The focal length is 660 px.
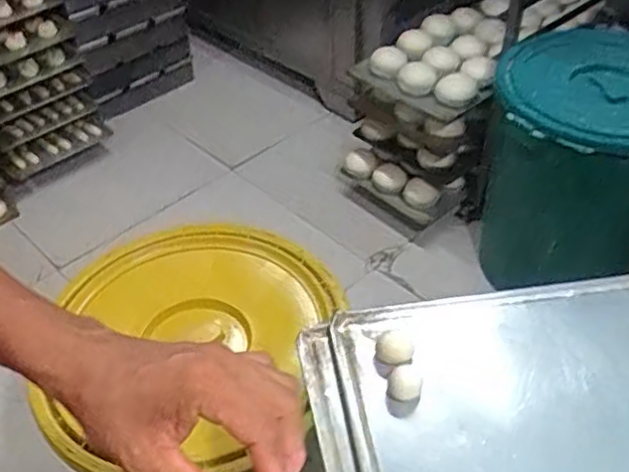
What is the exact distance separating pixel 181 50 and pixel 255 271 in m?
1.176

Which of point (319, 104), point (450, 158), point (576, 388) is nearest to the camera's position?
point (576, 388)

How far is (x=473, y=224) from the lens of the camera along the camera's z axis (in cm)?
171.4

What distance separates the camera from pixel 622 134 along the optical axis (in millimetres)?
1217

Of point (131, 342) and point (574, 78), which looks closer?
point (131, 342)

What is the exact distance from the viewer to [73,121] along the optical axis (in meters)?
1.854

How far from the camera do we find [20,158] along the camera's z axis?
1778 mm

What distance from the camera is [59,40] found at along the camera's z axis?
65.93 inches

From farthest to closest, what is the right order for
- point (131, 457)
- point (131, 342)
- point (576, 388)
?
point (576, 388), point (131, 342), point (131, 457)

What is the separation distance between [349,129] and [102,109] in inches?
27.96

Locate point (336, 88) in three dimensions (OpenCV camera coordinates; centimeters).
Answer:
(6.0, -40.3, 181.2)

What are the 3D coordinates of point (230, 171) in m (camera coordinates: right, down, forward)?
(-0.247, -0.189, 1.925)

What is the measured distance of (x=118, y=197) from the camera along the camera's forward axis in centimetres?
192.2

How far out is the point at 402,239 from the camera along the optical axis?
5.663ft

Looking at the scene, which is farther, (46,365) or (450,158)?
(450,158)

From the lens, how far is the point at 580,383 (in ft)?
1.526

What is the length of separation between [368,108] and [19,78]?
0.892 metres

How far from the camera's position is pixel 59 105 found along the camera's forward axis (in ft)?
5.920

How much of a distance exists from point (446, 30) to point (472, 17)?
6.7 cm

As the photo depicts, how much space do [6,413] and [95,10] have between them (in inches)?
42.63

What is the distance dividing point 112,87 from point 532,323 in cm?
167.2

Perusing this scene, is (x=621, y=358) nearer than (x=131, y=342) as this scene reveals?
No

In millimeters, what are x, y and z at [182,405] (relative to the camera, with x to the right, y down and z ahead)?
(-69, 88, 339)
